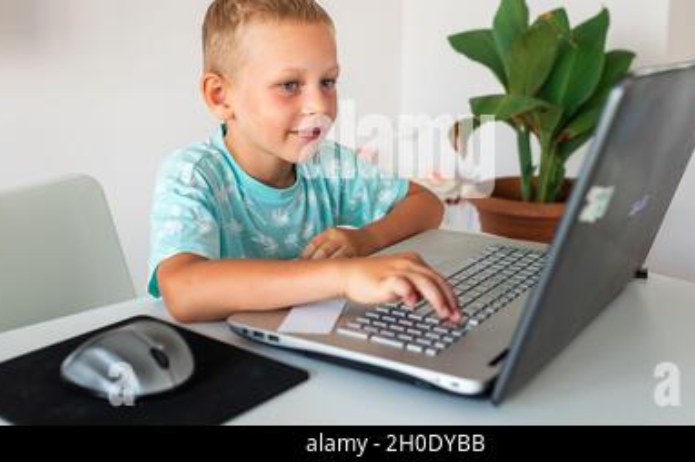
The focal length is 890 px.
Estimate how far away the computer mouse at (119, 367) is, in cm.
73.5
